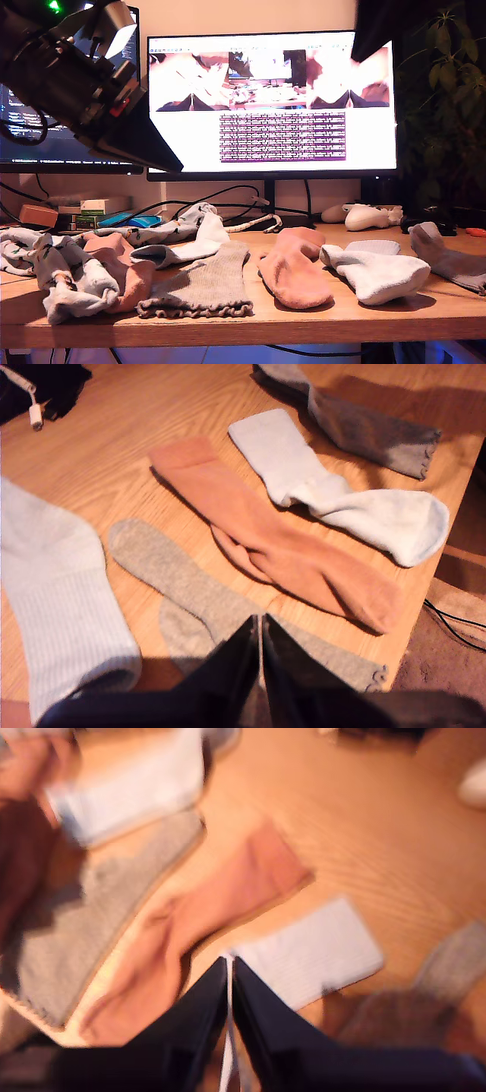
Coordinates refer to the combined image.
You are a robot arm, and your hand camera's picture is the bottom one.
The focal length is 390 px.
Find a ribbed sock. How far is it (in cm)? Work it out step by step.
Position in the image: (312, 953)
Opposite edges: (288, 926), (322, 995)
Apparent span = sqrt((322 - 288)**2 + (995 - 926)**2) = 77 px
Physical span ~ 6.7 cm
Distance from the camera = focal length * physical span / apparent span = 390 * 6.7 / 77 = 33.9 cm
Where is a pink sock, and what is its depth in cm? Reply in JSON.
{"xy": [200, 920], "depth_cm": 34.5}
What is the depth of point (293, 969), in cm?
34.9
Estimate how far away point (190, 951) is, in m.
0.361
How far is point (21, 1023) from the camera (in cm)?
34.2
